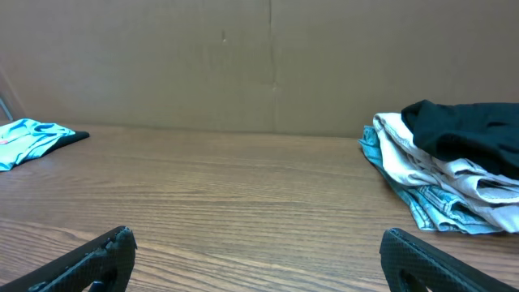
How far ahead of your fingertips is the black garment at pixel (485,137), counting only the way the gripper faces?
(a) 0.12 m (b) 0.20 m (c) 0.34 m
b

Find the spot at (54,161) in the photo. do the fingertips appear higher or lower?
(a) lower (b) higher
a

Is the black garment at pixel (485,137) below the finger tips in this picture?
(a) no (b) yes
a

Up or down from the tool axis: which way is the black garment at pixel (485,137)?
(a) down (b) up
a

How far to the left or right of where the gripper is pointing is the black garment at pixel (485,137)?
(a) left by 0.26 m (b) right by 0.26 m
b

